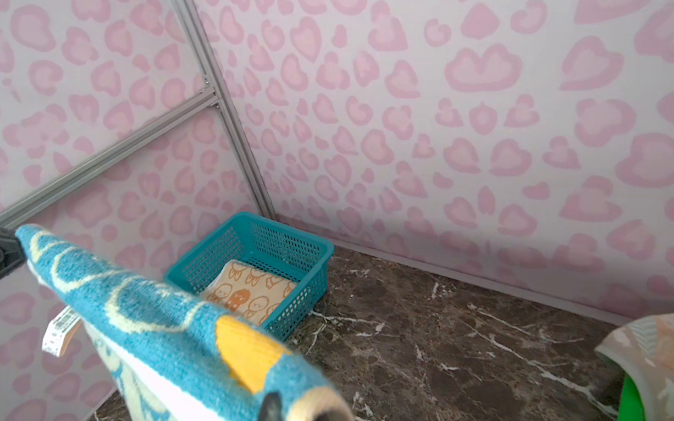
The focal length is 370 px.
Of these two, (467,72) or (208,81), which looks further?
(208,81)

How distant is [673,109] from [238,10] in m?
0.696

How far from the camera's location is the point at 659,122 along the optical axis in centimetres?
48.6

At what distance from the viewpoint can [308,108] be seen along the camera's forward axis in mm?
778

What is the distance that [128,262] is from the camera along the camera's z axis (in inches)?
30.92

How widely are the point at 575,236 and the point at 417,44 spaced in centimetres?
36.5

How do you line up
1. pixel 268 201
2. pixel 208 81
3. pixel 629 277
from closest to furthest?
pixel 629 277 → pixel 208 81 → pixel 268 201

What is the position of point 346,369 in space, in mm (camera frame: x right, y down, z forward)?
(11, 258, 659)

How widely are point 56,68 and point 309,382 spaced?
0.794 m

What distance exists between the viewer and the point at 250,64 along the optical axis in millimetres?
802

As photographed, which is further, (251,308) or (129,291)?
(251,308)

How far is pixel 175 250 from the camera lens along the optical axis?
0.873 metres

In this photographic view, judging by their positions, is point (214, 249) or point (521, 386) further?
point (214, 249)

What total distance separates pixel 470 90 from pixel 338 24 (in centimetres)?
24.2

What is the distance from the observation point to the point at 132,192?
2.529ft

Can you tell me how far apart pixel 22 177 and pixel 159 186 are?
0.263m

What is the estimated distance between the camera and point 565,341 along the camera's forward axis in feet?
2.021

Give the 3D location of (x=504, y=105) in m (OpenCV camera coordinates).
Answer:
(0.236, -0.143, 0.567)

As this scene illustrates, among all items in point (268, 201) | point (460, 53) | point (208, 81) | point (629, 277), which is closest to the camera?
point (460, 53)

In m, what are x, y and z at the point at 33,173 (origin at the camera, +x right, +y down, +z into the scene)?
(-0.566, -0.063, 0.619)

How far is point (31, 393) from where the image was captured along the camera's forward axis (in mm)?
669

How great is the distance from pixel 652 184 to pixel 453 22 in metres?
0.319

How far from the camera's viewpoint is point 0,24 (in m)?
0.554
